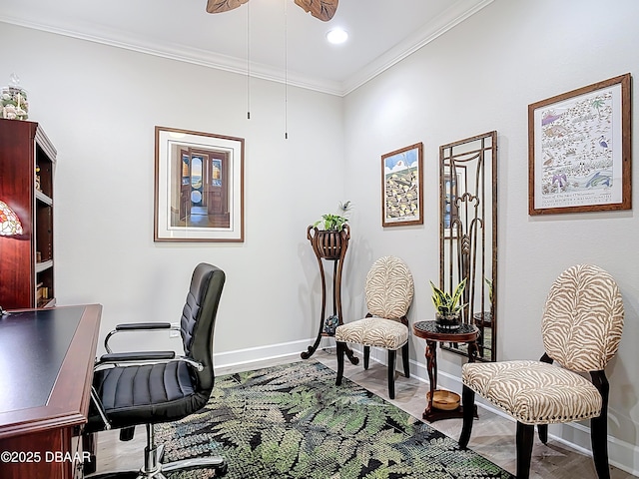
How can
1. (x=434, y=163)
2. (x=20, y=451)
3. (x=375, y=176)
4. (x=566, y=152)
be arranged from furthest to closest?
(x=375, y=176), (x=434, y=163), (x=566, y=152), (x=20, y=451)

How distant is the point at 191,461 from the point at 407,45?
350 centimetres

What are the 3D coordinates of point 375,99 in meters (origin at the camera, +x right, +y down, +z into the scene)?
(0.58, -1.43, 3.82)

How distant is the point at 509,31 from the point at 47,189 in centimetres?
356

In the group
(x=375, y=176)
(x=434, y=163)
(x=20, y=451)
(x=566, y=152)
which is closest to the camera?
(x=20, y=451)

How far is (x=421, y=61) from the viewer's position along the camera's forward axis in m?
3.25

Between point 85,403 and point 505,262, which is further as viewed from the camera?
point 505,262

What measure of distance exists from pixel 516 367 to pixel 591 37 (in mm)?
1879

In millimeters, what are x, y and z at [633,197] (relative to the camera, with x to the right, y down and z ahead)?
(1617, -219, 1928)

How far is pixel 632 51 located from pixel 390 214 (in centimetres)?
206

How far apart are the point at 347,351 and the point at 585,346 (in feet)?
6.71

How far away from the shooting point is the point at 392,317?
3.36 metres

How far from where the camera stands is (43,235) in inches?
113

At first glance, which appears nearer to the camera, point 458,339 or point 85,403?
point 85,403

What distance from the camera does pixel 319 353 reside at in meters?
4.05

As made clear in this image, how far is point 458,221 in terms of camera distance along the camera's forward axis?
291 centimetres

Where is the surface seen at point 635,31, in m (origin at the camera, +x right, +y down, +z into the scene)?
(1.62, -1.07, 1.92)

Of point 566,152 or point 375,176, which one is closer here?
point 566,152

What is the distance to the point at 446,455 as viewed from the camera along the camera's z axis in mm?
2109

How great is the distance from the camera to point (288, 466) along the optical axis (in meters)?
2.02

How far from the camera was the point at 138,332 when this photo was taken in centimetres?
327

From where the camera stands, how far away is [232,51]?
3.51 meters

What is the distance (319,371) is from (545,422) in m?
2.12
